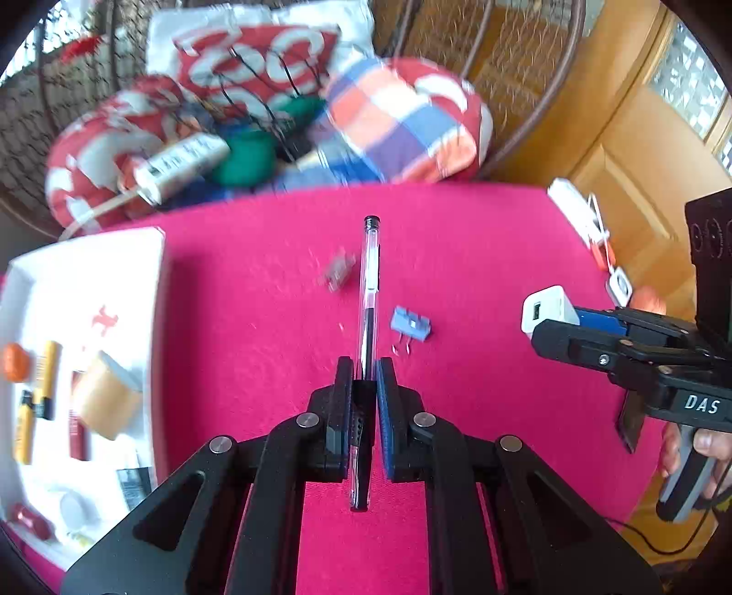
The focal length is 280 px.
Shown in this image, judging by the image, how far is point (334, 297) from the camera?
256 mm

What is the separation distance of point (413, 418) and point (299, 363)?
151 mm

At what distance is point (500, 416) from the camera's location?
231mm

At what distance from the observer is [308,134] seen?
44.4cm

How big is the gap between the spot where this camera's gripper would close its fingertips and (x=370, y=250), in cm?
6.1

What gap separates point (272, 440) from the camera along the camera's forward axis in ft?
0.231

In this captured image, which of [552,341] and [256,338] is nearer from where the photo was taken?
[552,341]

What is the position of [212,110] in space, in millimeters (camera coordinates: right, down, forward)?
(-311, -389, 427)

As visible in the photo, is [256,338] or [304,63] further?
[304,63]

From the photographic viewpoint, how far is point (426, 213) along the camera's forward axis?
33.8cm

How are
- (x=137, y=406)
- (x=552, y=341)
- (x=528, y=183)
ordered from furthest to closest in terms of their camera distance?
(x=528, y=183) > (x=137, y=406) > (x=552, y=341)

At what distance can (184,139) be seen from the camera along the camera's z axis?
346mm

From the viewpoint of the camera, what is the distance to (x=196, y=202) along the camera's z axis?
0.311 metres

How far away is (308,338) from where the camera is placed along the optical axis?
23.2 cm

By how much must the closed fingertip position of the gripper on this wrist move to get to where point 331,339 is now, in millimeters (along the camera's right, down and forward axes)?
(-26, -1, 105)

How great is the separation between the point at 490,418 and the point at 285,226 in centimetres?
28.1

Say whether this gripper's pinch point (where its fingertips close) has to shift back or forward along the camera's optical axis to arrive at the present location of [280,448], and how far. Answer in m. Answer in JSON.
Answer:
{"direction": "back", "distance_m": 0.063}

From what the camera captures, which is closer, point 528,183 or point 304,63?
point 304,63

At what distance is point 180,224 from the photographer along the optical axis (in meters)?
0.254

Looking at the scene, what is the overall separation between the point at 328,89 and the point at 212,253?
46.2 cm

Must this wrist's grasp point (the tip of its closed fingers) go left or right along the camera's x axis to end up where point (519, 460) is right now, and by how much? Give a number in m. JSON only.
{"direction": "right", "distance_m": 0.045}

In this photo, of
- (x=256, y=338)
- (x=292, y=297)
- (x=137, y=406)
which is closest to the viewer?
(x=137, y=406)

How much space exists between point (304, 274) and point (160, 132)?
35.3 cm

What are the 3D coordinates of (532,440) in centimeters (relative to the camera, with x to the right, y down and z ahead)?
(17.3, 14.4, 22.4)

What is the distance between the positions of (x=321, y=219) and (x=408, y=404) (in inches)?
9.67

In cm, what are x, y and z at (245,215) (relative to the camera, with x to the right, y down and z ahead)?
(-12.7, -9.0, 27.9)

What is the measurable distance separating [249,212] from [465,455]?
0.980 ft
